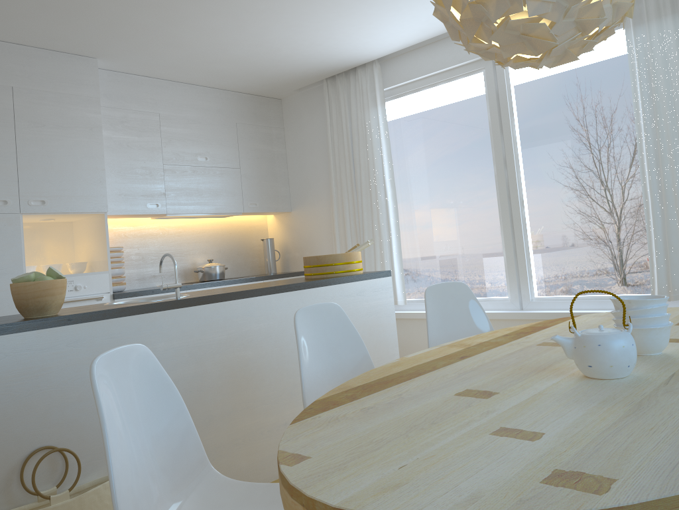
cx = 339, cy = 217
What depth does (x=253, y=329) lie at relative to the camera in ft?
9.58

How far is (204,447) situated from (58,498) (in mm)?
705

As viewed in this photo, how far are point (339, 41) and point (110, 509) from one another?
3473 millimetres

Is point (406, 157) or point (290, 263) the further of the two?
point (290, 263)

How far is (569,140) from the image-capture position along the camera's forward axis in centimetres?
409

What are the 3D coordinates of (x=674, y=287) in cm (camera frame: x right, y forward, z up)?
(198, 347, -41)

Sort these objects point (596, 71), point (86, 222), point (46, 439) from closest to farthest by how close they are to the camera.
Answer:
point (46, 439) → point (596, 71) → point (86, 222)

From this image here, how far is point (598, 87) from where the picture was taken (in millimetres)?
3954

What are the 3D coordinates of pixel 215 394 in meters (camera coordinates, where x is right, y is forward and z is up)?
(-0.57, 2.72, -0.82)

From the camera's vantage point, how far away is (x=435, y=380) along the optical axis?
5.15 feet

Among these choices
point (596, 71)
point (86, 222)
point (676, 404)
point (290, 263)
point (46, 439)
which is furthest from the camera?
point (290, 263)

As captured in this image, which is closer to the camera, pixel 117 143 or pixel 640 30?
pixel 640 30

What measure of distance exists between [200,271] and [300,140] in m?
1.61

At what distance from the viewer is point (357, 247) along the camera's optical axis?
12.0 ft

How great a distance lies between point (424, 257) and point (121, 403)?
12.1 feet

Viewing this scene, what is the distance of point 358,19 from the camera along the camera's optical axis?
13.5 ft

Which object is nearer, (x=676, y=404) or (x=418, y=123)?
(x=676, y=404)

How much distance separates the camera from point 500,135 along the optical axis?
14.5 ft

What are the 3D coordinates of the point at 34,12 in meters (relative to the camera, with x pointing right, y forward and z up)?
(-1.84, 3.54, 1.24)

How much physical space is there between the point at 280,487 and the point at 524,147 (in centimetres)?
372

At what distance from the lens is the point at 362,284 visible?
3553 mm

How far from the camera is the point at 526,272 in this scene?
4289 millimetres

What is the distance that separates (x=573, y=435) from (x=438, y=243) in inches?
150
